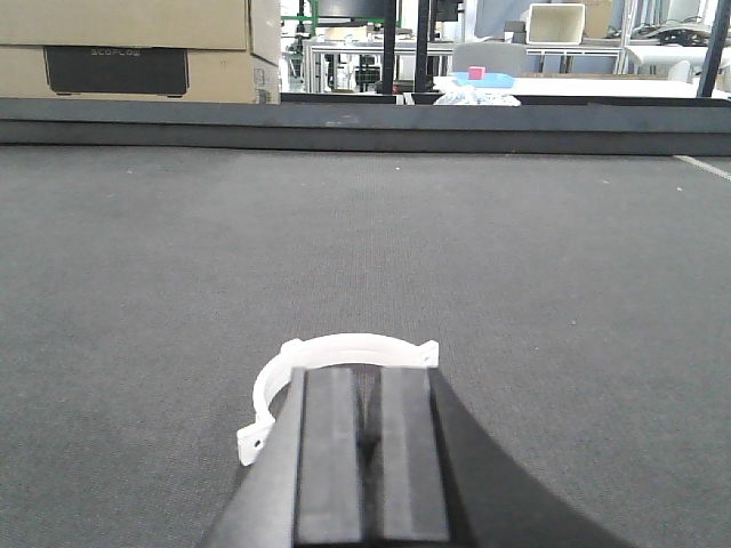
Q1. Along the viewing direction, how far away is the spot at (258, 216)? Report lengths in cm. No need to be exact.
A1. 67

Q2. Is the spot at (604, 372) nearer to the camera than the spot at (589, 510), or the other way round?
A2. spot at (589, 510)

Q3. How far away does the spot at (157, 184) sit from the point where this was shot? Report lengths in cm. No need to be exact.
A3. 79

Q4. Estimate how far from the lens the spot at (80, 196) is. Report lengths in cm. No need to be exact.
A4. 73

Q5. how far between the spot at (258, 216) and the spot at (143, 246)
Report lengths in cm. No need to be exact.
A5. 14

Q6. Estimate the distance from the camera to the spot at (655, 114). Report lengths in cm. No need to be exact.
A6. 98

